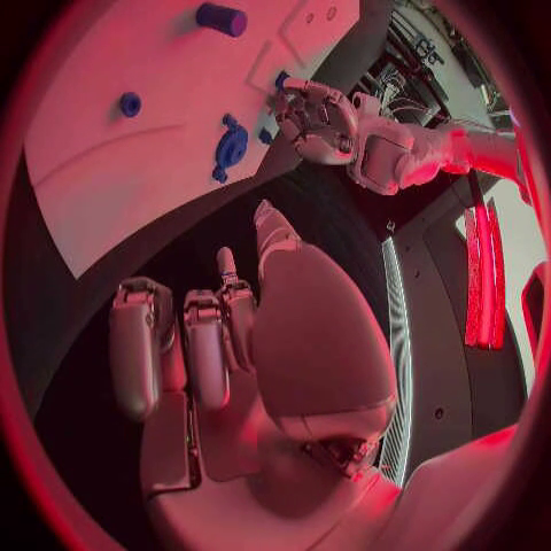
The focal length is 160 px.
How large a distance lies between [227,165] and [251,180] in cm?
20.5

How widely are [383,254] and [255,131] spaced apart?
8.477ft

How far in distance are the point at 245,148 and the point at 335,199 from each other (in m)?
1.897

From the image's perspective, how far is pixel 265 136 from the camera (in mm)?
246

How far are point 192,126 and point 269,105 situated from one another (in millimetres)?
140

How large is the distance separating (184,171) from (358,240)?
6.499ft

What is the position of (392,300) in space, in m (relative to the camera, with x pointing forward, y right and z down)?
(1.587, 1.517, 0.250)

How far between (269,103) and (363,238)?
206.2cm

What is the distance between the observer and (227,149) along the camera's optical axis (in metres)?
0.194

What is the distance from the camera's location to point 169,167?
5.48 inches

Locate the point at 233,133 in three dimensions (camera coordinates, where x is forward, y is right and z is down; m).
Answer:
(0.177, -0.053, -0.158)

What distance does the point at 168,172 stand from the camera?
0.144 meters

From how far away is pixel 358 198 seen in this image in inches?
81.25

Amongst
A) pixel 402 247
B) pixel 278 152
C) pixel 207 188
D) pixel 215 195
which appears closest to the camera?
pixel 207 188

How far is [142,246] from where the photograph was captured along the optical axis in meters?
0.190

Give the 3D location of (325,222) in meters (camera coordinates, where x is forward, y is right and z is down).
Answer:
(1.453, 0.538, -0.427)

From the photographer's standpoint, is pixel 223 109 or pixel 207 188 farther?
pixel 207 188

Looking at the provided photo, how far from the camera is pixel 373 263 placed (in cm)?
175.1

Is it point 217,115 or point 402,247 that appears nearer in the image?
point 217,115

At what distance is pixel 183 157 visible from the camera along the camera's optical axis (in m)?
0.148

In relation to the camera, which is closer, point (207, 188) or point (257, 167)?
point (207, 188)

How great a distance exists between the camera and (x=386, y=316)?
1.496 meters

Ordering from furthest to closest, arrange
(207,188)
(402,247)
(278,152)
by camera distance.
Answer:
(402,247), (278,152), (207,188)
